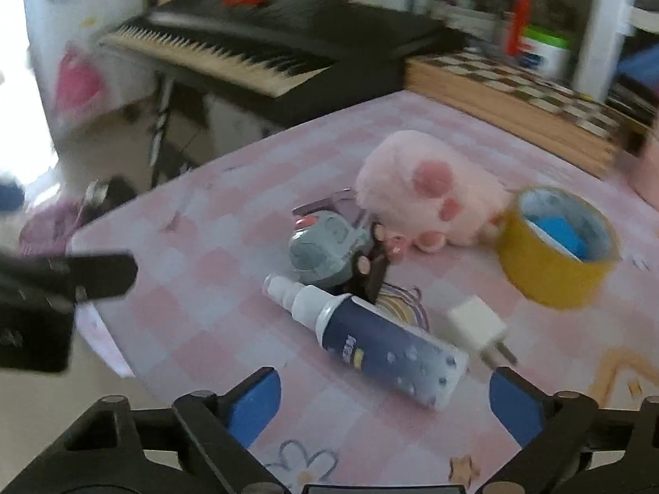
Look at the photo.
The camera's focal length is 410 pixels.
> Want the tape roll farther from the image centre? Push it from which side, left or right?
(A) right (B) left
B
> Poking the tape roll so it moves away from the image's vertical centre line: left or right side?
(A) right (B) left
B
